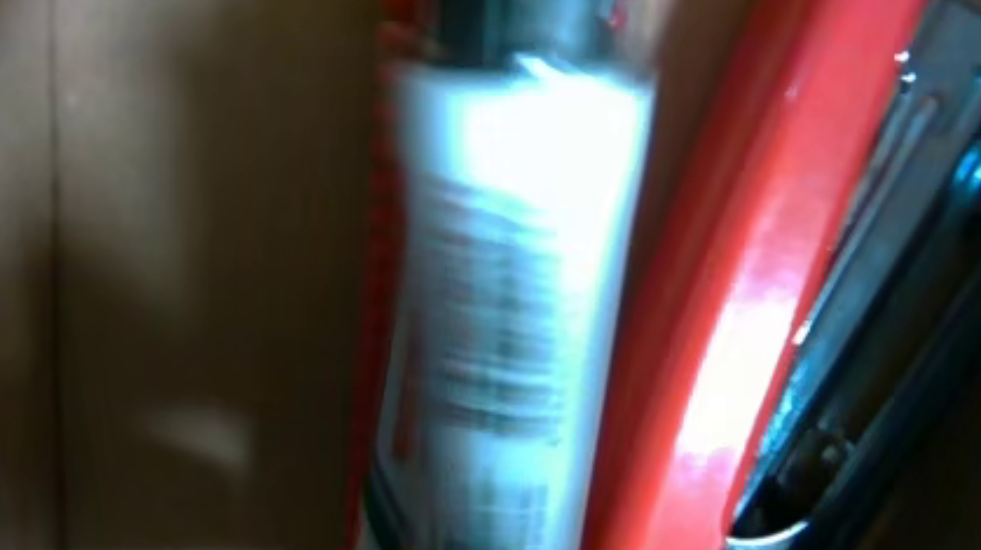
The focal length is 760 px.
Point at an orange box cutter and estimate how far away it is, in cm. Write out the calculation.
Position in the image: (717, 305)
Opposite edges: (655, 257), (806, 313)
Size in pixels = sqrt((806 - 655)^2 + (313 - 257)^2) = 161 px
Physical size: about 1.8 cm
Distance = focal length * physical size / size in pixels = 760 * 1.8 / 161 = 8.5 cm
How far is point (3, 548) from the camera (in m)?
0.10
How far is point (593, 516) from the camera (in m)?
0.10
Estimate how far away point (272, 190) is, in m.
0.10
